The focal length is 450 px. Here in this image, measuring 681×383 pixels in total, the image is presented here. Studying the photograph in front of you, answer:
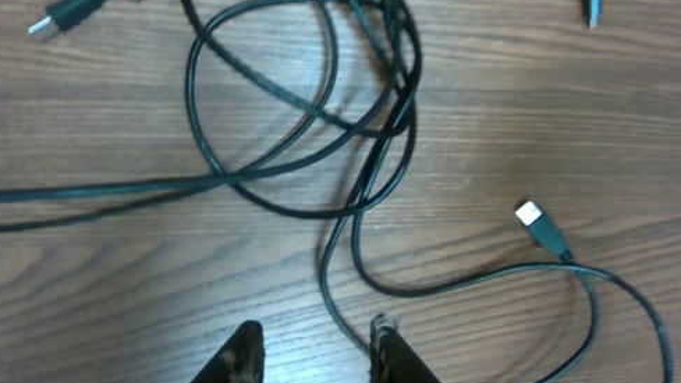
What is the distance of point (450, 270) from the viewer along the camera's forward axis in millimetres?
310

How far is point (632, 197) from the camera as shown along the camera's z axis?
0.335 meters

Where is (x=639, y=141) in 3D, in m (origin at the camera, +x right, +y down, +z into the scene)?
(0.215, -0.036, 0.329)

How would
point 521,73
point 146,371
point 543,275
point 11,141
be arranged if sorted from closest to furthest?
point 11,141 → point 146,371 → point 521,73 → point 543,275

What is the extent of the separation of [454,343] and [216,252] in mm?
176

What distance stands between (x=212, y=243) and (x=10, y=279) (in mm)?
114

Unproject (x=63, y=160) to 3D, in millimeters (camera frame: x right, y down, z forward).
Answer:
(-155, -17, 247)

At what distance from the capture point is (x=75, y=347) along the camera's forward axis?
0.262 meters

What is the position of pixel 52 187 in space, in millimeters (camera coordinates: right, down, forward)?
(-162, -2, 247)

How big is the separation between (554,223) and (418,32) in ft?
0.538

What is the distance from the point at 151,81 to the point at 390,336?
0.727 feet

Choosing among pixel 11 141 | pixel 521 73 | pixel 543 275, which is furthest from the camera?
pixel 543 275

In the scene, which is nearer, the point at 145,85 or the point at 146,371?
the point at 145,85

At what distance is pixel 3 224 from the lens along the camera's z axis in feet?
0.802

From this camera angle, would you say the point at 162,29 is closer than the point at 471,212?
Yes

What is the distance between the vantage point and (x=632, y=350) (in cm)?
35.6

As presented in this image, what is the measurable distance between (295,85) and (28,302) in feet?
0.656

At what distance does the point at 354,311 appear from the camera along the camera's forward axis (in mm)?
299

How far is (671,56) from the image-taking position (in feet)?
1.066

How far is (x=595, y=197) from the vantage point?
32.8 centimetres

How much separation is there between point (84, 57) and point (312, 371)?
23.5 centimetres

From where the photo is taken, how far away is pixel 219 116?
262 millimetres
